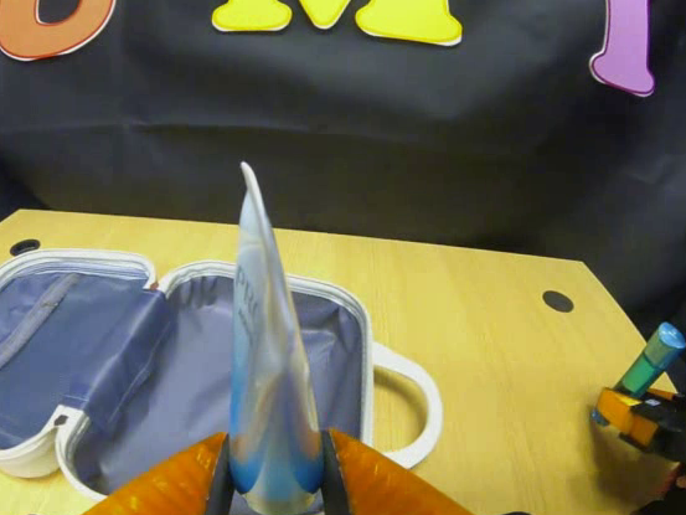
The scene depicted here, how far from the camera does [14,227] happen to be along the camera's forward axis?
0.53m

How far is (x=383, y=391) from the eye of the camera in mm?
369

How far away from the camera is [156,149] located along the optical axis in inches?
21.78

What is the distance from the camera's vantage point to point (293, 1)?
44.4 cm

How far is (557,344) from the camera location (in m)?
0.47

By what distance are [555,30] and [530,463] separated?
646mm

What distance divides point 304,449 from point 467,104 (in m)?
0.56

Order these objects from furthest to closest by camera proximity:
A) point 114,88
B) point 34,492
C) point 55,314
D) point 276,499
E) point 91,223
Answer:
point 91,223 → point 114,88 → point 55,314 → point 34,492 → point 276,499

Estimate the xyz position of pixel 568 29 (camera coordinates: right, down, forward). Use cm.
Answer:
(37.0, -39.9, 44.5)

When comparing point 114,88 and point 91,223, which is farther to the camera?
point 91,223

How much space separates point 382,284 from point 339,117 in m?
0.28

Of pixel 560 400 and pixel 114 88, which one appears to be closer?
pixel 560 400

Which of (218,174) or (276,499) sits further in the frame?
(218,174)

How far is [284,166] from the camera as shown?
580 mm

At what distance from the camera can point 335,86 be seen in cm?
51.3

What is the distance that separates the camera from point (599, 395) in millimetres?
373

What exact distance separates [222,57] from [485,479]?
2.143ft

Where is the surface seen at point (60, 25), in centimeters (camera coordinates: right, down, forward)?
(-43.9, -44.9, 41.9)

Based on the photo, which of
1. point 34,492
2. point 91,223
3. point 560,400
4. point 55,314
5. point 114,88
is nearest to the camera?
point 34,492

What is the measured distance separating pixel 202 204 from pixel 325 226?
204 millimetres

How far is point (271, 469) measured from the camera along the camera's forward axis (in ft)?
0.33

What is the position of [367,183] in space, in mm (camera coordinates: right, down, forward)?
(40, -129, 599)

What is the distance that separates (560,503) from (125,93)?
2.642 feet
